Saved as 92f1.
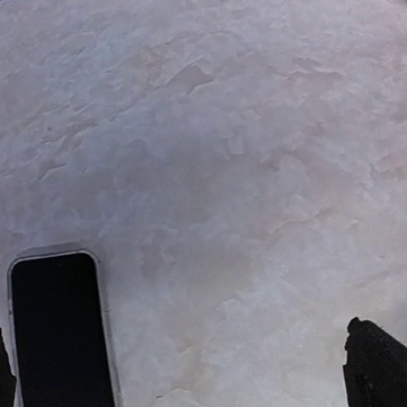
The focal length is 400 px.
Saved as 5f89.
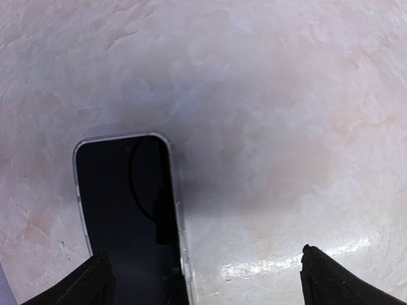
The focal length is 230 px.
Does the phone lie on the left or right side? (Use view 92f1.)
left
